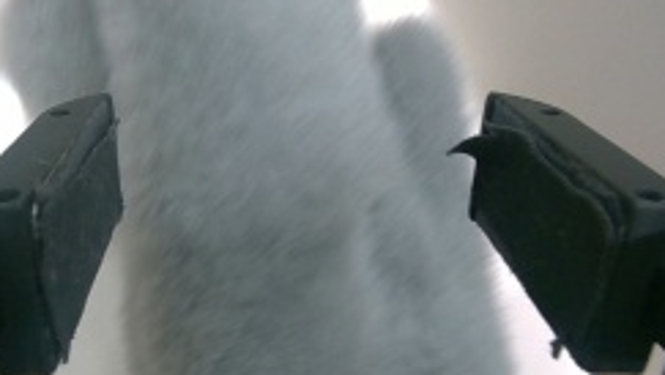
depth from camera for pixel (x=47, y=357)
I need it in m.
about 0.074 m
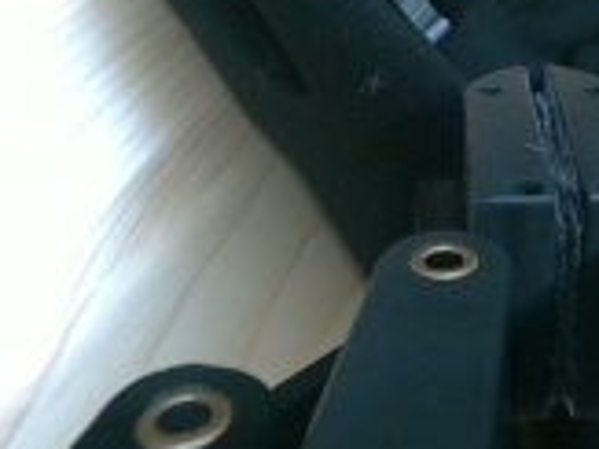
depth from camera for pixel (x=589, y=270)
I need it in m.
about 0.081 m
